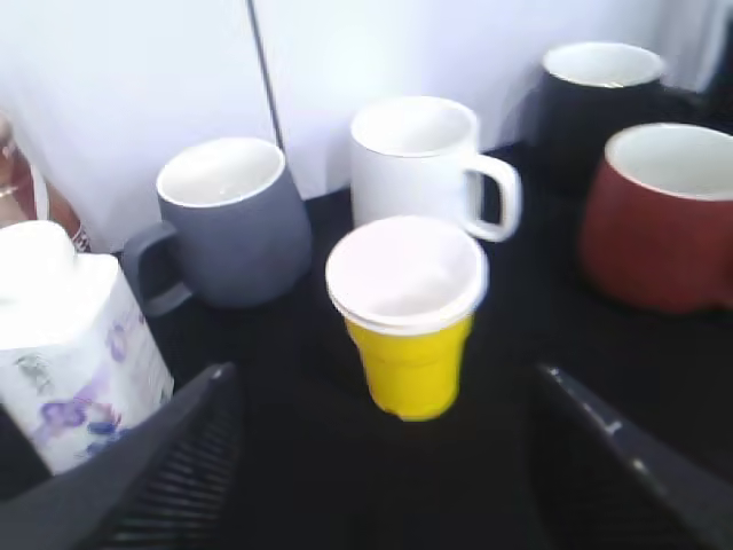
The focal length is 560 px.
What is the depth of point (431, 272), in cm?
26.3
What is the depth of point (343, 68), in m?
0.411
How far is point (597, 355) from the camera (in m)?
0.294
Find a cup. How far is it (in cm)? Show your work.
Location: (418, 163)
Edge pixels: (352, 157), (518, 175)
Size in the image = sqrt((518 - 352)**2 + (175 - 157)**2) = 167 px
Real size ~ 10.3 cm
Depth = focal length * real size / size in the image = 560 * 10.3 / 167 = 34.5 cm
